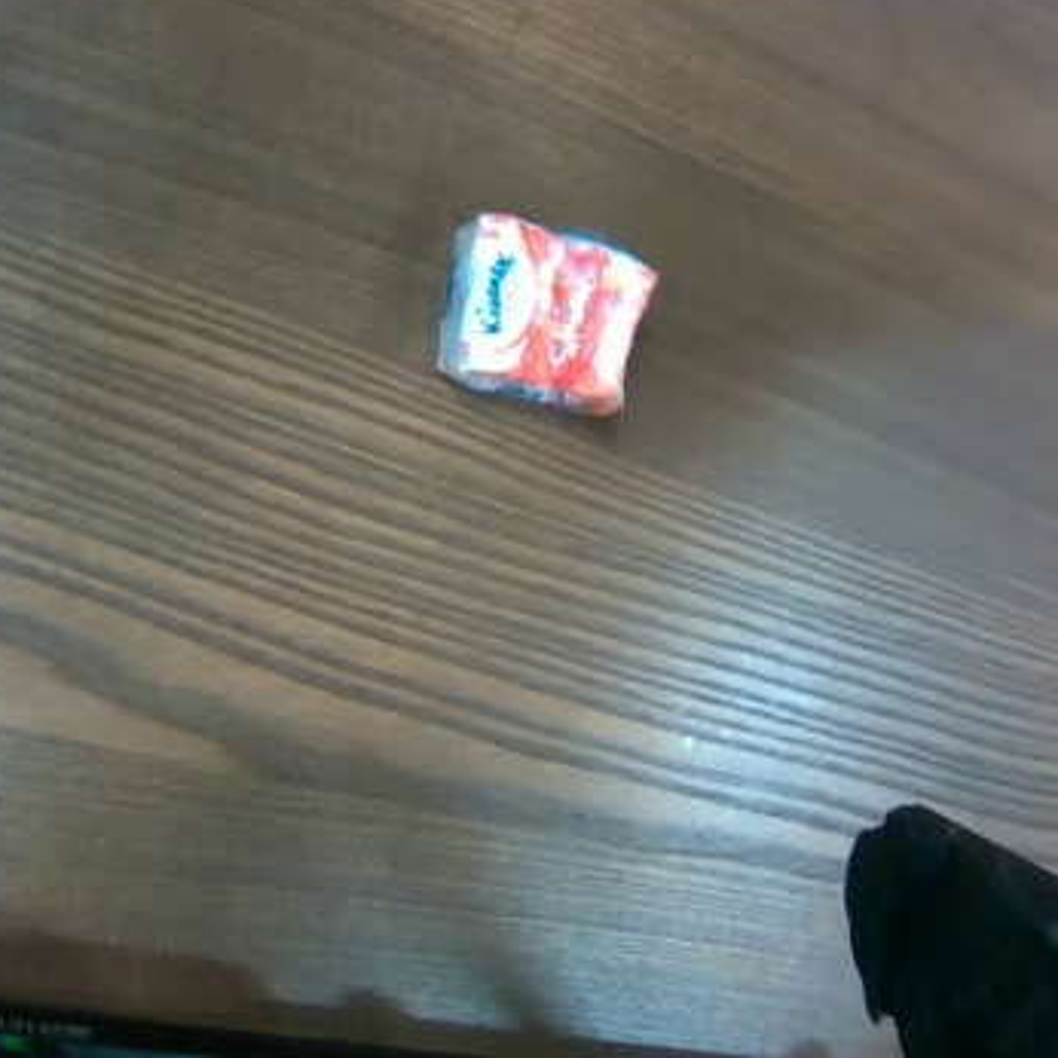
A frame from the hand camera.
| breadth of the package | 66 mm |
